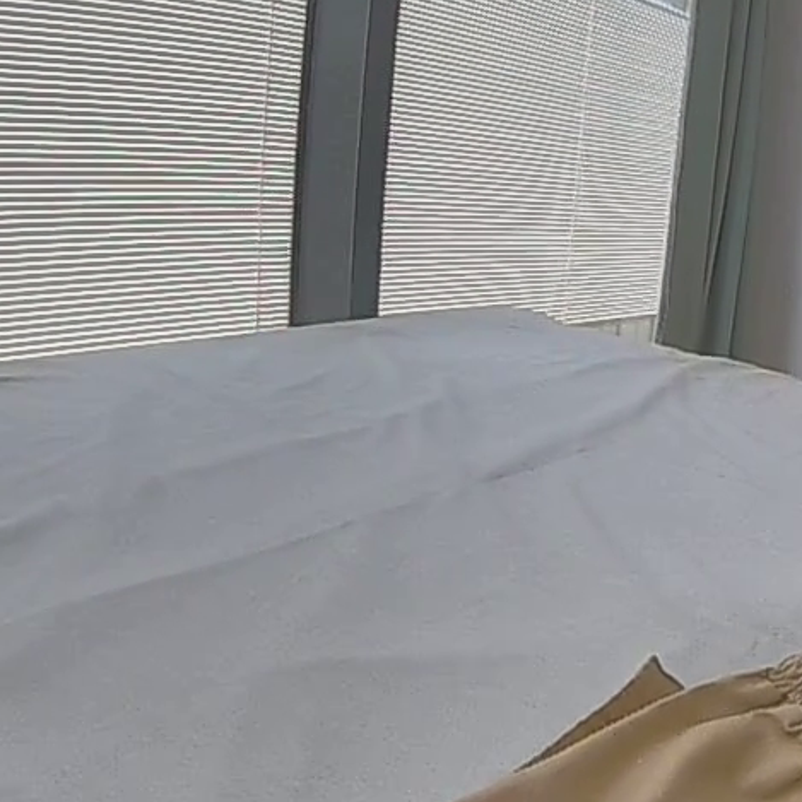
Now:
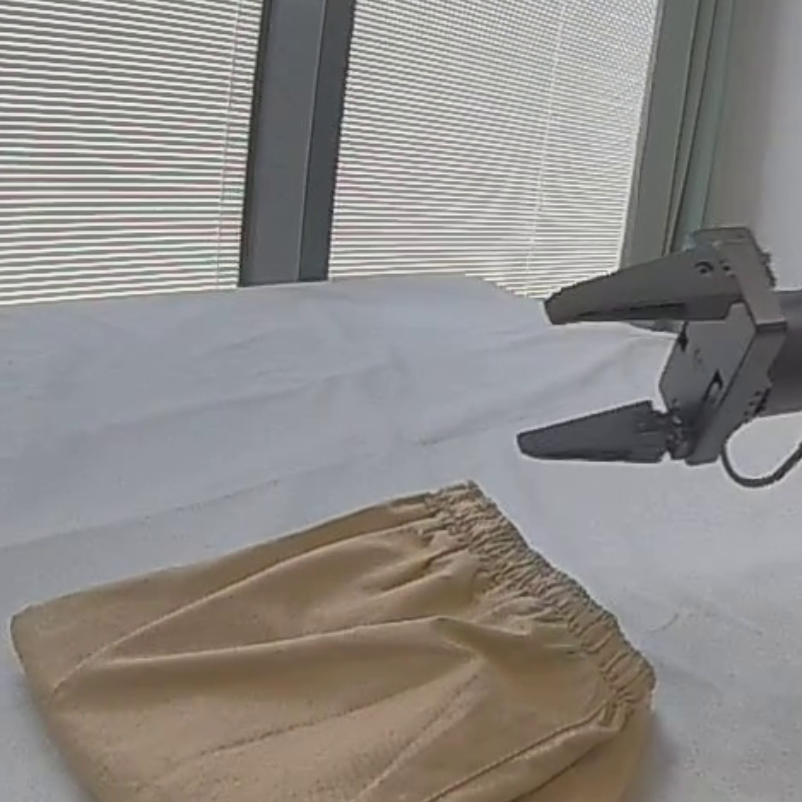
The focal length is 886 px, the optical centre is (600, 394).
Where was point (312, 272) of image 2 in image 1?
[363, 307]
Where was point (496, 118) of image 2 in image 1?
[537, 150]
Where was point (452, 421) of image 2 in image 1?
[516, 455]
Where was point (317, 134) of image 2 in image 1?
[363, 173]
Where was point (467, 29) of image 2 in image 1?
[505, 64]
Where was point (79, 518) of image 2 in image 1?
[161, 566]
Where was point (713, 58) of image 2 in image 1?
[748, 81]
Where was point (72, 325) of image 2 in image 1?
[133, 371]
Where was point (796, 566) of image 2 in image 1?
out of view
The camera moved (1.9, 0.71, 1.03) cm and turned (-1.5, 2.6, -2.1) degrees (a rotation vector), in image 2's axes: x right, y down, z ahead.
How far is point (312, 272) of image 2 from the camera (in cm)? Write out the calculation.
Match in image 1: (363, 307)
Lens distortion: too large to triangulate
Depth ≈ 147.7 cm
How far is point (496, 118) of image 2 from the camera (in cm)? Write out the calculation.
Match in image 1: (537, 150)
Lens distortion: small
Corrected for the turn = (537, 150) rotated by (1.5, -2.6, 2.1) degrees = (505, 121)
Disparity in x = 505 − 496 = 9 px, too small to triangulate
Depth ≈ 181.1 cm
